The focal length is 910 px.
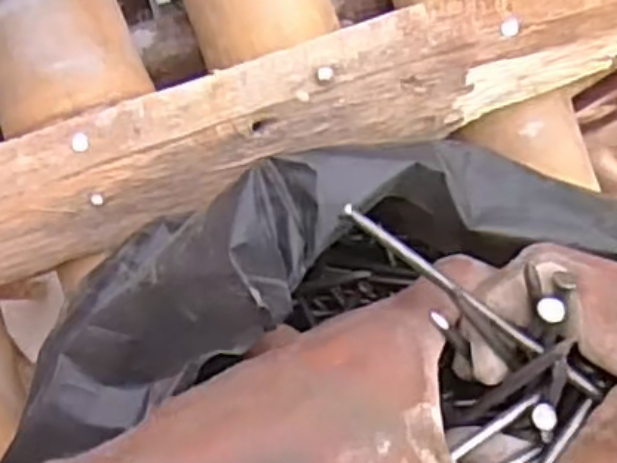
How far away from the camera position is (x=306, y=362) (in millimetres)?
259

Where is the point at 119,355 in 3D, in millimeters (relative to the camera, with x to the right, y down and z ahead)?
(-65, 43, 308)

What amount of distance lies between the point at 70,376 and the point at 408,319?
0.118 metres

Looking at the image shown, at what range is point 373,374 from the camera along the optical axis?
0.261 m

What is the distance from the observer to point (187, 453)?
0.227 meters

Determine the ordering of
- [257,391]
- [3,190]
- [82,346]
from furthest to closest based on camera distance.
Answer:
[3,190]
[82,346]
[257,391]

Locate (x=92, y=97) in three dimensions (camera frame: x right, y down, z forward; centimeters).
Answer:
(-9.8, -6.1, 40.6)

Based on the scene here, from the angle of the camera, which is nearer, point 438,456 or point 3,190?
point 438,456

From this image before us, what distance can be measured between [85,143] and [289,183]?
11.4 centimetres

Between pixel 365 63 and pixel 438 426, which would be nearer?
pixel 438 426

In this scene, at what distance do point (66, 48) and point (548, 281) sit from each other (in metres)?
0.248

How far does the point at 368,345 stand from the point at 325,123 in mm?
141

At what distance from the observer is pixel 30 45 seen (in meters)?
0.409

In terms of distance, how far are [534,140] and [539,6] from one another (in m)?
0.064

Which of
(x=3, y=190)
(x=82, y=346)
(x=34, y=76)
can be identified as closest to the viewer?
(x=82, y=346)

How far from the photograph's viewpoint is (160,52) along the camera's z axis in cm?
48.3

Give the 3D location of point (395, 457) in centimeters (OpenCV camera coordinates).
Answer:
(2.3, 6.1, 24.8)

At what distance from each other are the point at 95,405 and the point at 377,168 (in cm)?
12.6

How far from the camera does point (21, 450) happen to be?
30.9 cm

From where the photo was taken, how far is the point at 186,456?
0.744 ft

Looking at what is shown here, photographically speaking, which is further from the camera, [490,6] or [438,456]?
[490,6]

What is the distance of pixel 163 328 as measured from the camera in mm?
303

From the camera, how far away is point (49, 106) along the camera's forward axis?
0.405 m
